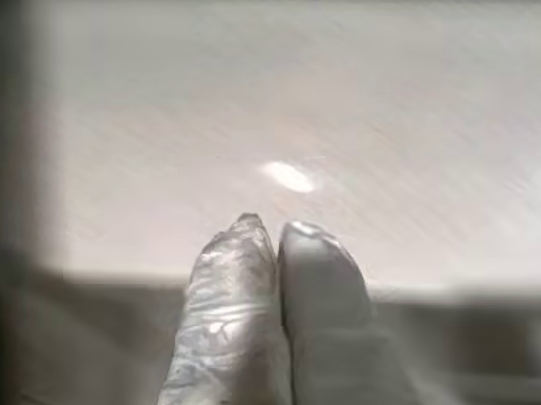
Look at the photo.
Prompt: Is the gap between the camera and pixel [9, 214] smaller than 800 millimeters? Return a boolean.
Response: true

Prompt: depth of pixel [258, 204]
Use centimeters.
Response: 47.6 centimeters

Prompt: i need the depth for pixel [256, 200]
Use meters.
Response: 0.477 meters

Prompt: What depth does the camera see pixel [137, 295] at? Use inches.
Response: 18.5 inches

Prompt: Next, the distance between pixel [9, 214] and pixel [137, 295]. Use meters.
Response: 0.091 meters

